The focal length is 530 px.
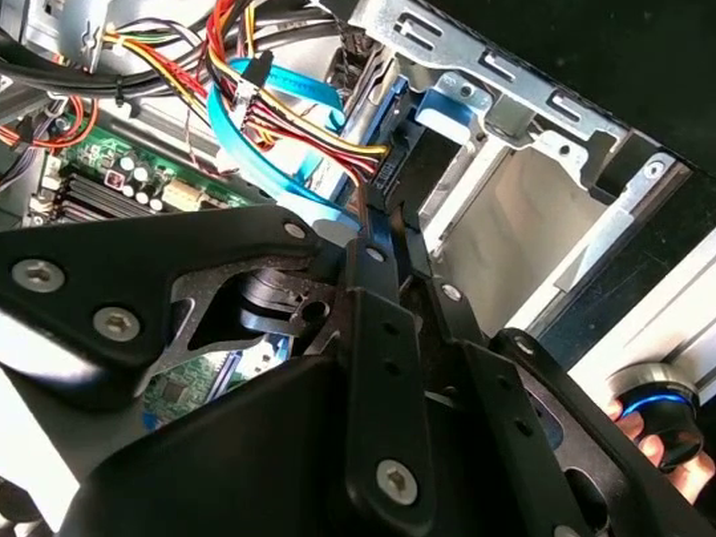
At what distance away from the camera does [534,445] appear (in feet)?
0.270

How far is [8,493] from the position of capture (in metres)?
0.330

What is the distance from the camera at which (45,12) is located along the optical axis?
233 millimetres

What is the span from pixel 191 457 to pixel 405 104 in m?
0.126

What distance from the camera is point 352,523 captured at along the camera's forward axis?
0.200ft

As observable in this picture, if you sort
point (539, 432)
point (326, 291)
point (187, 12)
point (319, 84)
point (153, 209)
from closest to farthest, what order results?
point (539, 432)
point (326, 291)
point (319, 84)
point (187, 12)
point (153, 209)

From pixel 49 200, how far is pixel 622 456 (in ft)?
1.068

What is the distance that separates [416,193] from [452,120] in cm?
3.0

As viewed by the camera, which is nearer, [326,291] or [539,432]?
[539,432]

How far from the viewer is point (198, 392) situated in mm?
416

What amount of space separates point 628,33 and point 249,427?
0.412 feet

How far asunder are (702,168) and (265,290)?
12.3cm

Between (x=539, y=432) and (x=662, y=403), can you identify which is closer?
(x=539, y=432)

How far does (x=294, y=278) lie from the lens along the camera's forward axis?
0.109m

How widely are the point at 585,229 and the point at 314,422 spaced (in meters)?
0.127

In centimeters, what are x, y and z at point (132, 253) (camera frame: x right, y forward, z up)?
(-3.7, 8.4, 0.2)

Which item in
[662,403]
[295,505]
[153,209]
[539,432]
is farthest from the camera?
[662,403]

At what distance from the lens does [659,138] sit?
0.461ft

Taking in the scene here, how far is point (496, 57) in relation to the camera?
0.446 ft

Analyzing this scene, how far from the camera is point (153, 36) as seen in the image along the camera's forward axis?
0.271 metres

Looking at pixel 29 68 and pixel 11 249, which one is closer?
pixel 11 249

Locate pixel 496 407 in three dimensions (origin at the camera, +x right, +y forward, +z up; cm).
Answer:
(2.3, 8.8, -2.3)

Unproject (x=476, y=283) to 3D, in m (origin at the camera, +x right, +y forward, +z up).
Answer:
(0.062, 0.278, -0.008)
